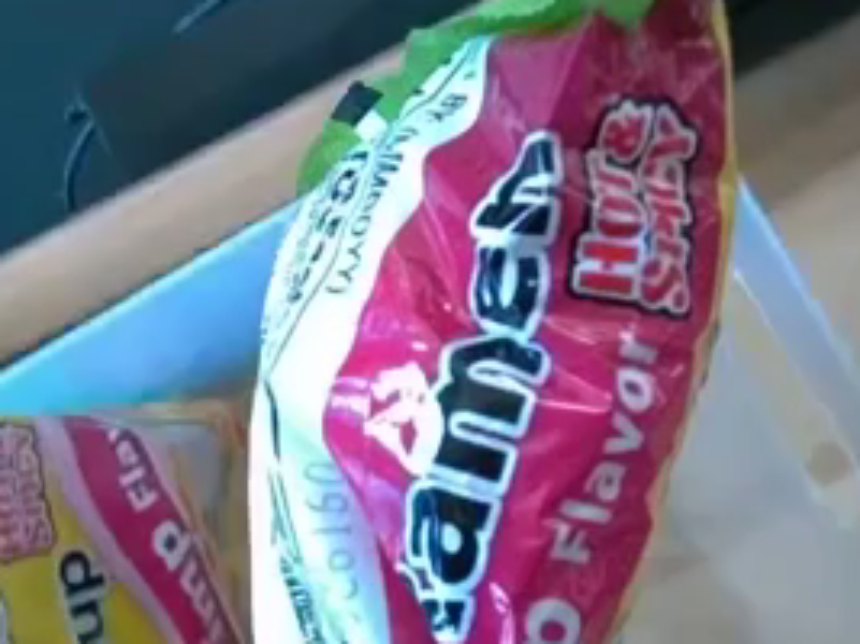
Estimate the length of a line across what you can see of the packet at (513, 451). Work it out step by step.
Real size ≈ 3.2 cm
Endpoints: (257, 402), (665, 480)
Size in pixels = √((665 − 257)² + (480 − 402)²) = 415 px
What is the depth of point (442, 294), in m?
0.074
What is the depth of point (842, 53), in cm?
25.3
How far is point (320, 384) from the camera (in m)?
0.078
